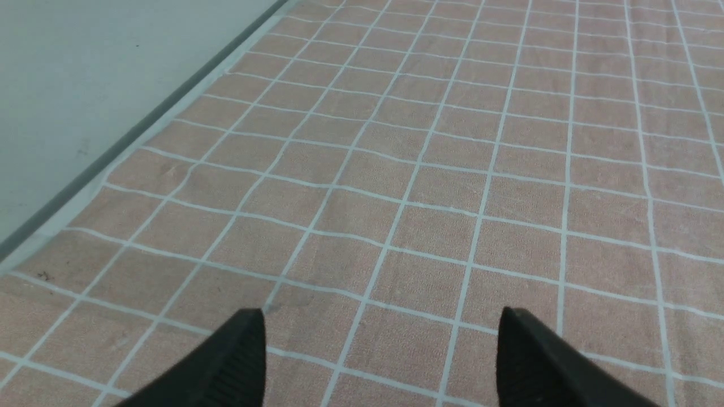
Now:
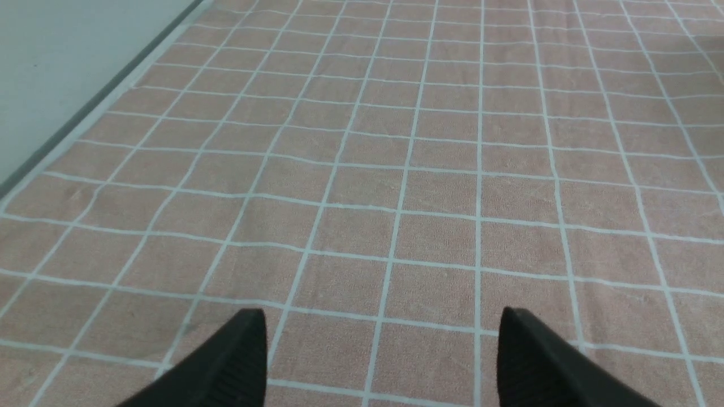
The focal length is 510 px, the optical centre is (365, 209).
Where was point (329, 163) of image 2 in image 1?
[412, 161]
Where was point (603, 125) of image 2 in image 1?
[702, 147]
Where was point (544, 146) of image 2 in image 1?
[637, 163]
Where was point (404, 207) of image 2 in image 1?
[485, 212]
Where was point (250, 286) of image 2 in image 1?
[330, 275]
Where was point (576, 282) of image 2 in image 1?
[666, 309]
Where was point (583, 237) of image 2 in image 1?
[676, 262]
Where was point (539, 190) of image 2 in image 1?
[631, 209]
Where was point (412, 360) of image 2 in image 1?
[488, 367]
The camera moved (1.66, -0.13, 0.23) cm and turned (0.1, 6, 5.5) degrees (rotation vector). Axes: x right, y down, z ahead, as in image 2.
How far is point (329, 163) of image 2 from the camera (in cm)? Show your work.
In image 1: (412, 161)
Lens distortion: small
Corrected for the turn = (412, 161) rotated by (-0.1, -6, -5.5) degrees = (354, 160)
Shift in x = 354 - 329 = 25 px
Pixels from centre = 354 - 365 = -11 px
Depth = (focal length · move right - pixels from centre · move ahead) / shift = (510 · 1.66 - (-11) · 0.23) / 25 = (846.6 - (-2.53)) / 25 = 849.13 / 25 = 34.0 cm
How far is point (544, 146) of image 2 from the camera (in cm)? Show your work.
In image 1: (637, 163)
Lens distortion: small
Corrected for the turn = (637, 163) rotated by (-0.1, -6, -5.5) degrees = (567, 144)
Shift in x = 567 - 544 = 23 px
Pixels from centre = 567 - 365 = 202 px
Depth = (focal length · move right - pixels from centre · move ahead) / shift = (510 · 1.66 - 202 · 0.23) / 23 = (846.6 - 46.46) / 23 = 800.14 / 23 = 34.8 cm
